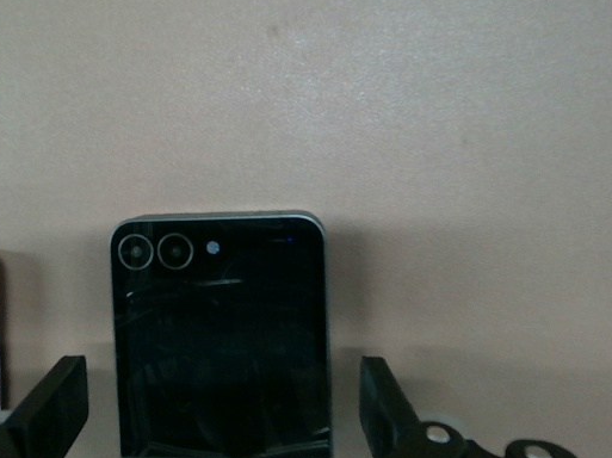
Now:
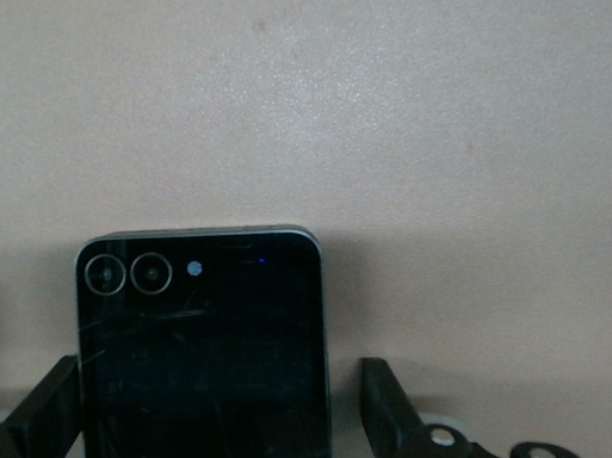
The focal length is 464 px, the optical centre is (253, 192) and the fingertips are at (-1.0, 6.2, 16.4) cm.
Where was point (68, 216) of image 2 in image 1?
[103, 200]
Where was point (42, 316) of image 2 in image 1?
[81, 287]
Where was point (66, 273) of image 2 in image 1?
[101, 250]
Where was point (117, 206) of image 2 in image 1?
[145, 192]
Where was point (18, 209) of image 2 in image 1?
[60, 193]
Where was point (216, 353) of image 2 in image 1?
[231, 322]
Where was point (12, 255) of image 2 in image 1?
[55, 234]
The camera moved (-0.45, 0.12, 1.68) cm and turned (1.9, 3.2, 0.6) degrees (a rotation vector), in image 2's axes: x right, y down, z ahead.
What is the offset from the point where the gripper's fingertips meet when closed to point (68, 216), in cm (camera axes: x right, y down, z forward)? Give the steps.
Match in image 1: (103, 200)
Lens distortion: small
Without the rotation = (103, 200) rotated by (-1.9, -3.2, -0.6) degrees = (74, 217)
Disparity in x = 74 - 68 = 6 px, too small to triangulate
Depth ≈ 14.5 cm
Right of the camera = (x - centre x) · depth / focal length = (68 - 253) · 14.5 / 464 = -5.8 cm
Down from the camera = (y - centre y) · depth / focal length = (216 - 192) · 14.5 / 464 = 0.8 cm
Offset = (right, down, depth) - fingertips = (-5.8, 0.8, 14.5) - (-1.0, 6.2, 16.4) = (-4.8, -5.4, -1.9) cm
Between the fingers? no
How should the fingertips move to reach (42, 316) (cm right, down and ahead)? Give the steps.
Match in image 1: (81, 287)
Lens distortion: small
Without the rotation = (81, 287) rotated by (-1.9, -3.2, -0.6) degrees = (51, 308)
Disparity in x = 51 - 42 = 9 px, too small to triangulate
Depth ≈ 14.6 cm
Right of the camera = (x - centre x) · depth / focal length = (42 - 253) · 14.6 / 464 = -6.6 cm
Down from the camera = (y - centre y) · depth / focal length = (316 - 192) · 14.6 / 464 = 3.9 cm
Offset = (right, down, depth) - fingertips = (-6.6, 3.9, 14.6) - (-1.0, 6.2, 16.4) = (-5.6, -2.3, -1.8) cm
Between the fingers? no
